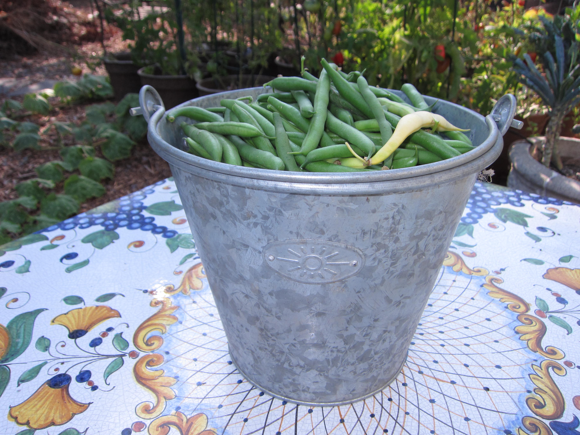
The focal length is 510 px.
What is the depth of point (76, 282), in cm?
68.1
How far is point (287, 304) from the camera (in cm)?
45.8
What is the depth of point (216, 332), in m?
0.62
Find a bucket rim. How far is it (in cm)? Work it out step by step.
Location: (315, 177)
Edge pixels: (150, 142), (489, 162)
Span in the image = √((489 − 150)² + (162 − 142)²) = 340 px
True span ≈ 26.1 cm
Depth = focal length × true span ÷ span in the image = 510 × 26.1 ÷ 340 = 39.1 cm
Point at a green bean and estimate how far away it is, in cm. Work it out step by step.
Location: (318, 115)
Edge pixels: (305, 155), (325, 70)
Span in the image = √((325 − 305)² + (155 − 70)²) = 87 px
True span ≈ 8.0 cm
Depth = focal length × true span ÷ span in the image = 510 × 8.0 ÷ 87 = 46.9 cm
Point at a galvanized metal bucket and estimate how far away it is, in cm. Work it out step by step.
Location: (323, 254)
Edge pixels: (205, 266), (451, 237)
Span in the image = √((451 − 205)² + (266 − 237)²) = 248 px
True span ≈ 21.8 cm
Depth = focal length × true span ÷ span in the image = 510 × 21.8 ÷ 248 = 44.8 cm
